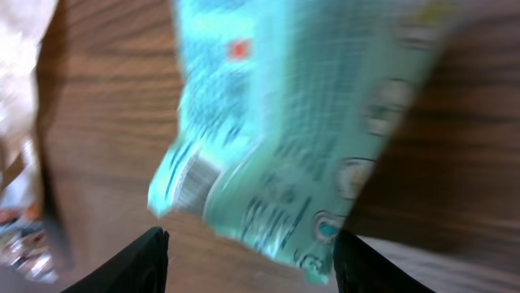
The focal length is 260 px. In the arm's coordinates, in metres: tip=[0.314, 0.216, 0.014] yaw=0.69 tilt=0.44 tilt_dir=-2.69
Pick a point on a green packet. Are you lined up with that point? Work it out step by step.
Green packet: at (305, 69)
Spot straight below the gripper: (261, 235)
Gap right in the image ≈ 0.009 m
Gap up in the image ≈ 0.059 m
Image right, in the arm's axes = (cos(yaw), sin(yaw)) = (cos(0.69), sin(0.69)) = (0.771, 0.637)
Image up, in the arm's axes = (-sin(yaw), cos(yaw)) = (-0.637, 0.771)
Move = gap right × image right + gap up × image up = 0.009 × (0.771, 0.637) + 0.059 × (-0.637, 0.771) = (-0.031, 0.051) m
New position = tip + move = (0.314, 0.216) + (-0.031, 0.051) = (0.283, 0.267) m
Length of the move = √((-0.031)² + 0.051²) = 0.060 m
Lined up (within 0.02 m)? 0.060 ≥ 0.02, so no
